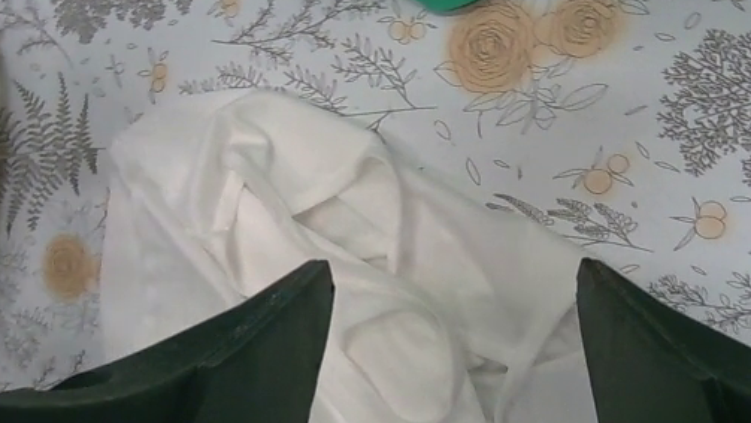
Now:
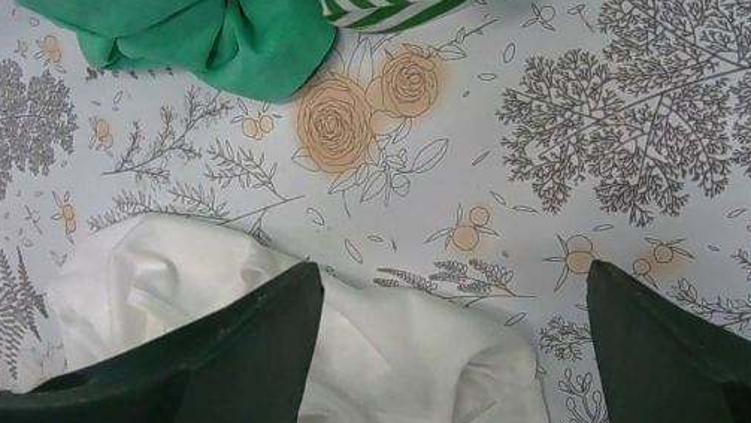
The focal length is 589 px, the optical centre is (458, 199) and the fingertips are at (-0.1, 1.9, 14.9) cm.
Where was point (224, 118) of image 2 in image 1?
[372, 16]
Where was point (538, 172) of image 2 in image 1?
[690, 135]
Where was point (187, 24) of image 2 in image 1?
out of view
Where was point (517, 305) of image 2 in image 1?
[632, 256]
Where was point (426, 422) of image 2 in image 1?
[511, 350]
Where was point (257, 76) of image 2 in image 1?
out of view
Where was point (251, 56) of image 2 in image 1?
out of view
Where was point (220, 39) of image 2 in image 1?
out of view
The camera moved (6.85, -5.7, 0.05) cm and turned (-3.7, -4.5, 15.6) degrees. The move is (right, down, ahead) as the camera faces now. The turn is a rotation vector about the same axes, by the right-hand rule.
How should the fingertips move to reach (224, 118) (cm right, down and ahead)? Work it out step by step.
In image 1: (372, 16)
Lens distortion: small
Corrected for the turn = (372, 16) rotated by (3.7, 4.5, -15.6) degrees = (365, 0)
Parallax in x = 365 - 224 = 141 px
Pixels from centre = 365 - 458 = -93 px
Depth = (focal length × move right - pixels from centre × move ahead) / parallax = (589 × 6.85 - (-93) × 0.05) / 141 = (4034.65 - (-4.65)) / 141 = 4039.3 / 141 = 28.6 cm
Right of the camera = (x - centre x) × depth / focal length = (224 - 458) × 28.6 / 589 = -11.4 cm
Down from the camera = (y - centre y) × depth / focal length = (118 - 199) × 28.6 / 589 = -3.9 cm
Offset = (right, down, depth) - fingertips = (-11.4, -3.9, 28.6) - (-0.1, 1.9, 14.9) = (-11.3, -5.8, 13.7) cm
Between the fingers? no
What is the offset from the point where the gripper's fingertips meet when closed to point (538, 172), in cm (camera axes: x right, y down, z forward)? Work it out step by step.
In image 1: (690, 135)
Lens distortion: small
Corrected for the turn = (690, 135) rotated by (3.7, 4.5, -15.6) degrees = (715, 24)
Parallax in x = 715 - 538 = 177 px
Pixels from centre = 715 - 458 = 257 px
Depth = (focal length × move right - pixels from centre × move ahead) / parallax = (589 × 6.85 - 257 × 0.05) / 177 = (4034.65 - 12.85) / 177 = 4021.8 / 177 = 22.7 cm
Right of the camera = (x - centre x) × depth / focal length = (538 - 458) × 22.7 / 589 = 3.1 cm
Down from the camera = (y - centre y) × depth / focal length = (172 - 199) × 22.7 / 589 = -1.0 cm
Offset = (right, down, depth) - fingertips = (3.1, -1.0, 22.7) - (-0.1, 1.9, 14.9) = (3.2, -2.9, 7.8) cm
Between the fingers? no
